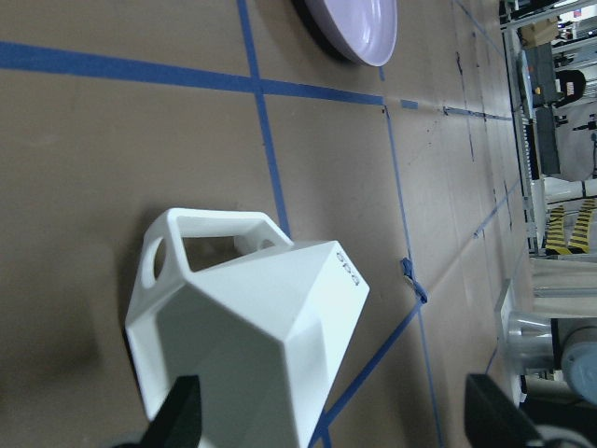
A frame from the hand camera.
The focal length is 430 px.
Prompt: By how much should the gripper move forward to bring its tips level with the plate @ <359, 27>? Give it in inches. A rough figure will do. Tell me briefly.
Response: 11 inches from the fingertips.

Prompt: Shift the hand to face the plate @ <359, 27>: how much over and up or down? Give it in inches. A rough figure will do. Answer in a sentence.
Response: Shift it 2 inches to the right and 9 inches up.

